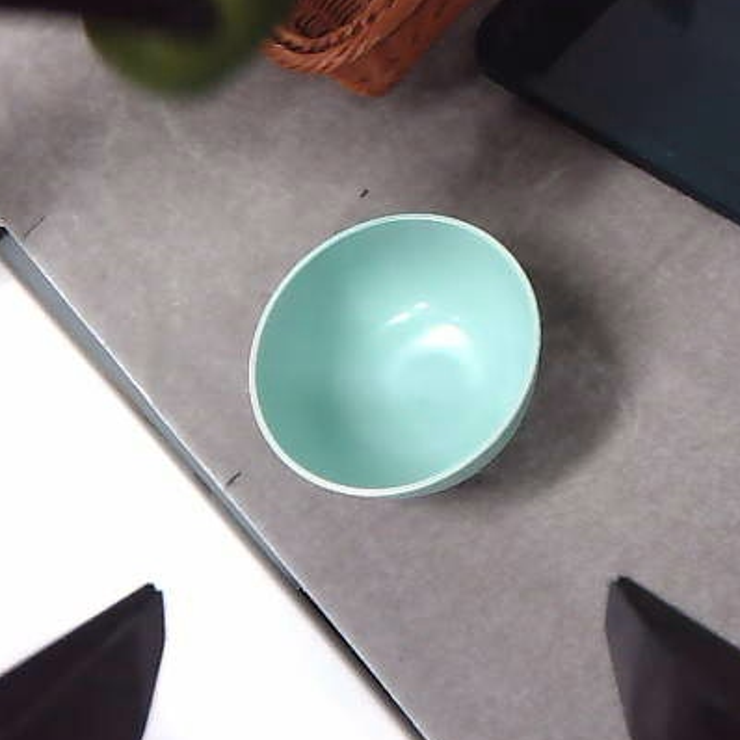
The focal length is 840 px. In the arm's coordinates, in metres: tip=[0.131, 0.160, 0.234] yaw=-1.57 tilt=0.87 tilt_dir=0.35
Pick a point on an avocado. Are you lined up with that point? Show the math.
Avocado: pixel (188, 34)
Where the gripper would land, going straight down: (600, 719)
Gap right in the image ≈ -0.057 m
Gap up in the image ≈ 0.144 m
Image right, in the arm's axes = (cos(yaw), sin(yaw)) = (cos(-1.57), sin(-1.57)) = (0.001, -1.000)
Image up, in the arm's axes = (-sin(yaw), cos(yaw)) = (1.000, 0.001)
Move = gap right * image right + gap up * image up = -0.057 * (0.001, -1.000) + 0.144 * (1.000, 0.001) = (0.144, 0.057) m
New position = tip + move = (0.131, 0.160) + (0.144, 0.057) = (0.275, 0.217) m
Distance to move = sqrt(0.144^2 + 0.057^2) = 0.155 m
Lined up (within 0.02 m)? 0.155 >= 0.02, so no
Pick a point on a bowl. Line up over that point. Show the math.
Bowl: pixel (396, 356)
Where the gripper would land, going straight down: (600, 719)
Gap right in the image ≈ -0.074 m
Gap up in the image ≈ 0.154 m
Image right, in the arm's axes = (cos(yaw), sin(yaw)) = (cos(-1.57), sin(-1.57)) = (0.001, -1.000)
Image up, in the arm's axes = (-sin(yaw), cos(yaw)) = (1.000, 0.001)
Move = gap right * image right + gap up * image up = -0.074 * (0.001, -1.000) + 0.154 * (1.000, 0.001) = (0.154, 0.074) m
New position = tip + move = (0.131, 0.160) + (0.154, 0.074) = (0.285, 0.234) m
Distance to move = sqrt(0.154^2 + 0.074^2) = 0.171 m
Lined up to begin with (within 0.02 m)? 0.171 >= 0.02, so no
